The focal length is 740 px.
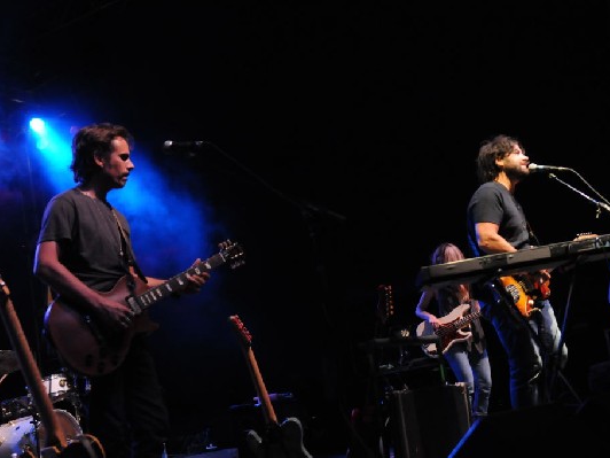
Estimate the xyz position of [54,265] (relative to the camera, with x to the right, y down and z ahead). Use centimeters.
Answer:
(-117, 17, 345)

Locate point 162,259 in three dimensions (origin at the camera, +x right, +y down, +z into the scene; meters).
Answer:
(-1.91, 0.41, 9.87)

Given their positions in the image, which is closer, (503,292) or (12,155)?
(503,292)

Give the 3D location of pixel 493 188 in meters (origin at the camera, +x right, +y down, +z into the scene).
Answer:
(1.18, -0.25, 4.64)

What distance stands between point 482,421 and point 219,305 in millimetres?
7128

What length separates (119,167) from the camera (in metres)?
3.95

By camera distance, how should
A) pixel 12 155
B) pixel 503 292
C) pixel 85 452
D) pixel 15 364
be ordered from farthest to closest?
pixel 12 155, pixel 15 364, pixel 503 292, pixel 85 452

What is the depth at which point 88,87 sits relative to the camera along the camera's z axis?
9734 mm

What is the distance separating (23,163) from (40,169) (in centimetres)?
25

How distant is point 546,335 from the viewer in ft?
15.0

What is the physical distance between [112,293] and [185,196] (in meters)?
6.24

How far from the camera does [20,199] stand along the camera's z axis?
9461mm

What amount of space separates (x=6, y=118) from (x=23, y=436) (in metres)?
4.28

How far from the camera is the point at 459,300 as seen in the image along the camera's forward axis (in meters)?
7.13

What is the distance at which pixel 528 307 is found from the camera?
440cm

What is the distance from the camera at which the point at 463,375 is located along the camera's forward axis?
22.0ft

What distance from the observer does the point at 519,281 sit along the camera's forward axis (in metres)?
4.41

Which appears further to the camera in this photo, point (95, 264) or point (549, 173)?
point (549, 173)

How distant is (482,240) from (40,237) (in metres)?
2.51

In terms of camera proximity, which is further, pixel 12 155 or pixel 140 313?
pixel 12 155

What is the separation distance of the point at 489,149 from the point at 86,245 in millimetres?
2777

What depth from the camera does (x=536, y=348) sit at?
4566 mm

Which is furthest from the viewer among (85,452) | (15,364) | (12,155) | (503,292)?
(12,155)
